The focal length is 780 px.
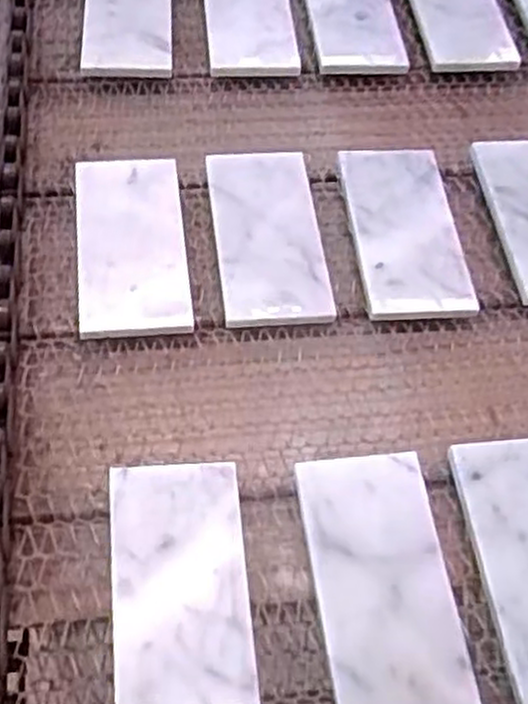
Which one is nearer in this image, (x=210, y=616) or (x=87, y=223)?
(x=210, y=616)

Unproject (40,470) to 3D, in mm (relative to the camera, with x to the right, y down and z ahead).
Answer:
(-144, 77, 495)

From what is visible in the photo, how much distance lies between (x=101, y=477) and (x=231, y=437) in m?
0.091

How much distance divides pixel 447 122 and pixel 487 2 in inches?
6.54

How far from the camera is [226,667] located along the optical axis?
1.427 ft

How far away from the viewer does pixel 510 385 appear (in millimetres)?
581

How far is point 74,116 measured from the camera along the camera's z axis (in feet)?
2.163

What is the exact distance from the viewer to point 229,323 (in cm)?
55.2

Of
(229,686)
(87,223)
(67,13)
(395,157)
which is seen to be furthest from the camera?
(67,13)

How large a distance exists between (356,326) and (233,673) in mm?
265

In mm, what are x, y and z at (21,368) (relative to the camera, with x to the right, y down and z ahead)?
(-167, 11, 525)

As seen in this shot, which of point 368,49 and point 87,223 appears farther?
point 368,49

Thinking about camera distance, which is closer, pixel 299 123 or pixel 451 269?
pixel 451 269

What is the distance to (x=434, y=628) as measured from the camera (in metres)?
0.459

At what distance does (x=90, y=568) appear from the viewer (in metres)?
0.473

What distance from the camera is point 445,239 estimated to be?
608 mm

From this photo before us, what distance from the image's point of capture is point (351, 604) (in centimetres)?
46.2

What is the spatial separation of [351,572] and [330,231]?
27.2 centimetres

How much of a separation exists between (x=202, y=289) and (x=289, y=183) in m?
0.111

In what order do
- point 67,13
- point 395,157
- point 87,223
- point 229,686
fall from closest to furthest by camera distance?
point 229,686 → point 87,223 → point 395,157 → point 67,13

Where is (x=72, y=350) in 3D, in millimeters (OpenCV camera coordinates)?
(-134, -1, 537)

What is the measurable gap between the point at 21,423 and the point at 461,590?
0.300 m

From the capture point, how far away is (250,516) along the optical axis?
50.7 centimetres
